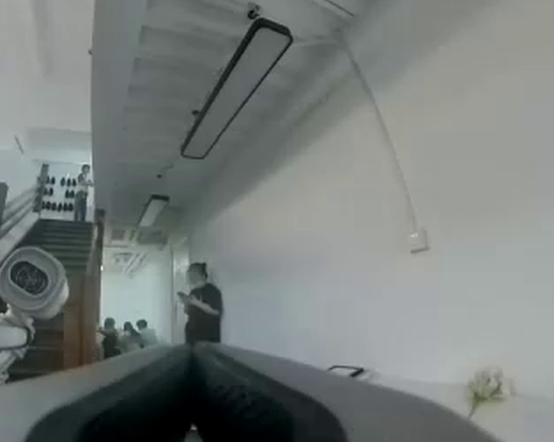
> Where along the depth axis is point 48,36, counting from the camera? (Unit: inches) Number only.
62.9
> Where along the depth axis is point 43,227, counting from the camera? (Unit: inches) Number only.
148.2
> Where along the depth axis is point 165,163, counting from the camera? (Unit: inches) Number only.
105.7
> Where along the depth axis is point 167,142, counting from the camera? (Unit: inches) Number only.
91.7
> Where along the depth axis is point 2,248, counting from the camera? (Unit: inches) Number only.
95.2
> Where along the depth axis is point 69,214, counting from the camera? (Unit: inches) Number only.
181.0
